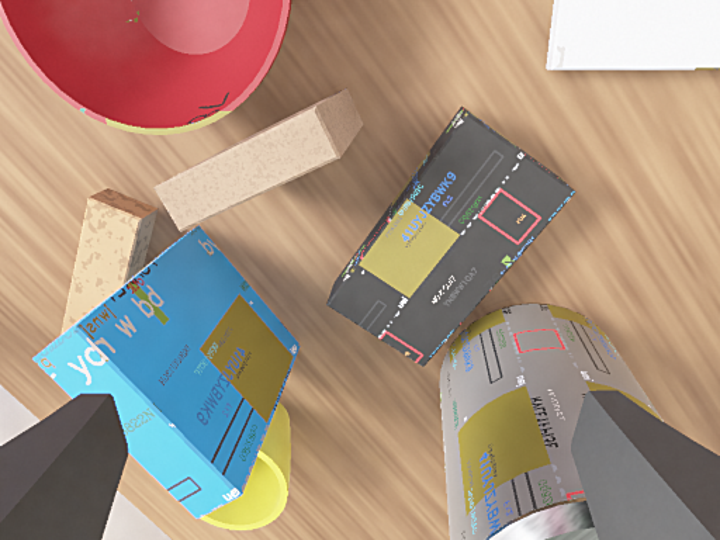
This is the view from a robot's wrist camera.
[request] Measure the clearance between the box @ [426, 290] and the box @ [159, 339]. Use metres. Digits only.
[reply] 0.031
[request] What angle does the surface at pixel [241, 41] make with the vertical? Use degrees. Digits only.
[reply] 42
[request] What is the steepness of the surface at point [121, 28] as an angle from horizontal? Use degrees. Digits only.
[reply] 50
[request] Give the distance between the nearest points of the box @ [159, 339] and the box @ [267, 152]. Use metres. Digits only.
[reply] 0.029
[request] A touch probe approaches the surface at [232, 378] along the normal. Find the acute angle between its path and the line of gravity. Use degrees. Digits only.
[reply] 90
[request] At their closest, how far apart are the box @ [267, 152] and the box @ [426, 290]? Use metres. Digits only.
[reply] 0.025
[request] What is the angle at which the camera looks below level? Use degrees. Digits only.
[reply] 67
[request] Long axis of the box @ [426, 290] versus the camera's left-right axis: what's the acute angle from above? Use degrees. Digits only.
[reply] 56
